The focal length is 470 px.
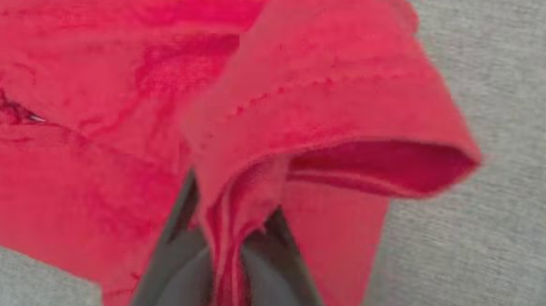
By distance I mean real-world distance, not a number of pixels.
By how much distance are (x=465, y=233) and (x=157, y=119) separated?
0.123 metres

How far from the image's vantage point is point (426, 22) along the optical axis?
0.585ft

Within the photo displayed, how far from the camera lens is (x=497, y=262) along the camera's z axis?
172mm

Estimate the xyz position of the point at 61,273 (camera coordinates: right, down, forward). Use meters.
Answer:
(-0.100, 0.058, 0.213)

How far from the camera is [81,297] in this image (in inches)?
8.31

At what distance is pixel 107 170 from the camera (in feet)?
0.653

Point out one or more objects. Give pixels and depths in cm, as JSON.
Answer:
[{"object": "garment", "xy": [57, 73], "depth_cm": 19.8}]

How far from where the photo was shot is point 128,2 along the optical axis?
19.3cm

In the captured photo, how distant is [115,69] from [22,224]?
89mm

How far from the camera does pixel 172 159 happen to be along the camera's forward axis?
0.189 metres

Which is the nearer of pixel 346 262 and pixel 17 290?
pixel 346 262

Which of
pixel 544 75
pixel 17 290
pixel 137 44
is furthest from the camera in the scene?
pixel 17 290

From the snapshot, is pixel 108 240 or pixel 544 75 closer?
pixel 544 75

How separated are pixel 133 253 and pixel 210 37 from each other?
96mm

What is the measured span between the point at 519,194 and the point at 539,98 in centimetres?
3.4

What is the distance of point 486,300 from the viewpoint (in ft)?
0.566

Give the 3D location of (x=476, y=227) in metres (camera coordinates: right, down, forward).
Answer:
(0.070, 0.026, 0.173)

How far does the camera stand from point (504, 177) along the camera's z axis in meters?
0.172
